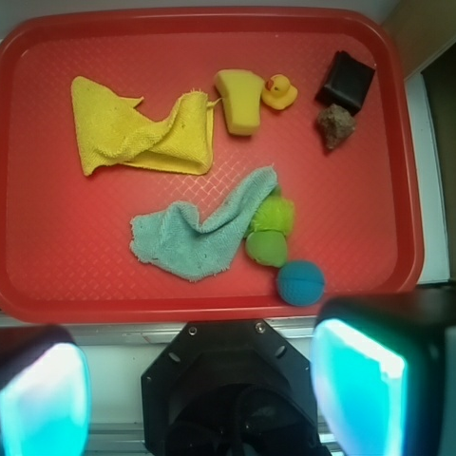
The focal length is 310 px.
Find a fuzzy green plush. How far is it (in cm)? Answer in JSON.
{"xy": [270, 236], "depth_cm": 26.2}
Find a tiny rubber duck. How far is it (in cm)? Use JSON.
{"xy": [279, 91], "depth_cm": 28.1}
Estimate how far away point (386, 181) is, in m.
0.299
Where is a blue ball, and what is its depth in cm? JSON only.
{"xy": [301, 283], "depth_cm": 26.0}
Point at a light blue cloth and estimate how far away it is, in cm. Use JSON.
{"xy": [195, 234], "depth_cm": 27.4}
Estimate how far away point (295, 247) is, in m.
0.291
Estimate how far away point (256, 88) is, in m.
0.273
